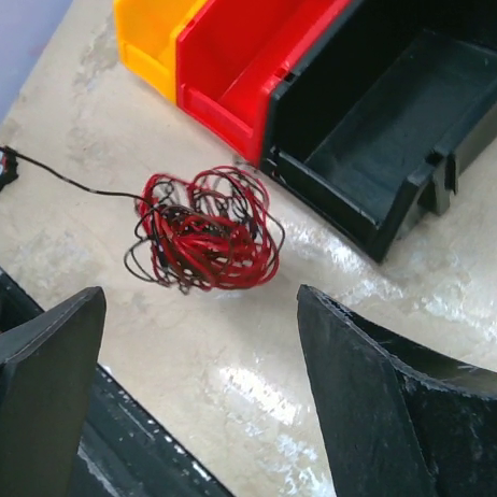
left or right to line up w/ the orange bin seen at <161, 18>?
left
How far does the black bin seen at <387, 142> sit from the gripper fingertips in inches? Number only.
9.3
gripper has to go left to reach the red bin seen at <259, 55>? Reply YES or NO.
NO
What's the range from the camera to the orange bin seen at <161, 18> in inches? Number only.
17.9
